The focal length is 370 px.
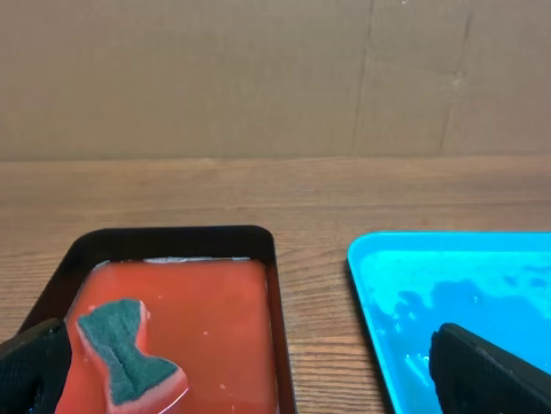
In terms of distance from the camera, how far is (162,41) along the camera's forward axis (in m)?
0.534

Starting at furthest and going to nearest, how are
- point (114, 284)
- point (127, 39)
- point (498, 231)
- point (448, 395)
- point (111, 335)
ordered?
1. point (127, 39)
2. point (498, 231)
3. point (114, 284)
4. point (111, 335)
5. point (448, 395)

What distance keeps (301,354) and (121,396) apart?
0.132 m

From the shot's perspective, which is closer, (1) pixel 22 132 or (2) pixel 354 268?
(2) pixel 354 268

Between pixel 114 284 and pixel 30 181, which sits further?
pixel 30 181

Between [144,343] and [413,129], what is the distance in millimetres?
525

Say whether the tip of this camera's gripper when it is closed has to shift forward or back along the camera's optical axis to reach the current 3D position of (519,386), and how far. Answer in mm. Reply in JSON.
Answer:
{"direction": "back", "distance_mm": 26}

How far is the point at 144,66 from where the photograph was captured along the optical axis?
0.547 m

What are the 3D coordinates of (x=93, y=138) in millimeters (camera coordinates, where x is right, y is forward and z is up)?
(-300, 595, 113)

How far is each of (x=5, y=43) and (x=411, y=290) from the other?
0.633m

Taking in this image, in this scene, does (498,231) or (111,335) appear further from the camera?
(498,231)

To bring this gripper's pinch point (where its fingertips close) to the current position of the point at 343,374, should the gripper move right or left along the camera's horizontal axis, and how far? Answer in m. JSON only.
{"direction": "right", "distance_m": 0.056}

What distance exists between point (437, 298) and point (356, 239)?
0.302ft

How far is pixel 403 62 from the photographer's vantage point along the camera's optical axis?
0.570 meters

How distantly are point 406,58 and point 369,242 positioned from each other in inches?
12.84

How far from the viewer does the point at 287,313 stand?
32.3 cm

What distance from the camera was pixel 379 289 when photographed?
13.74 inches

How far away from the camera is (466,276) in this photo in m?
0.367

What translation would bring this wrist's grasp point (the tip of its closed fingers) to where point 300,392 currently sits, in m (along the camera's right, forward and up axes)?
(0.024, 0.164, -0.095)

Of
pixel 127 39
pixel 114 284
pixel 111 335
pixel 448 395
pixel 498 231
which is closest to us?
pixel 448 395

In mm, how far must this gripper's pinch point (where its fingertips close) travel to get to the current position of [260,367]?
195

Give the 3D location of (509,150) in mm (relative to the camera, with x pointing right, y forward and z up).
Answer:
(391, 648, 95)

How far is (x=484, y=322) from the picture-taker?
0.317 m

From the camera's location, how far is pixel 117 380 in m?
0.229

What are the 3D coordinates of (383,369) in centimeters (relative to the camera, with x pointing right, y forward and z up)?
(7.4, 25.9, -11.1)

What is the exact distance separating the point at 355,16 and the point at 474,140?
0.944 ft

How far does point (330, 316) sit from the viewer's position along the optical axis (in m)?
0.321
